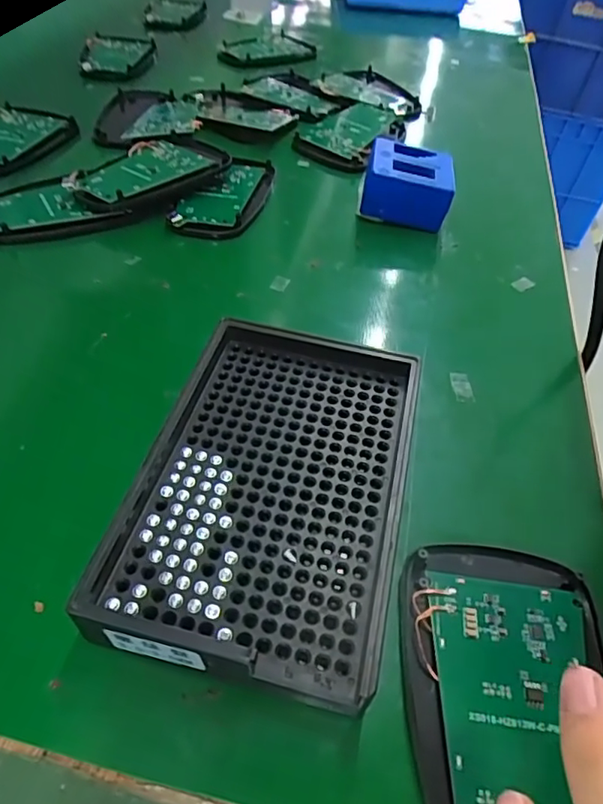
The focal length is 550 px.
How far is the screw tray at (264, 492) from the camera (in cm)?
20.4
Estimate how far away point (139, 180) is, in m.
0.343
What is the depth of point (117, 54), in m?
0.505
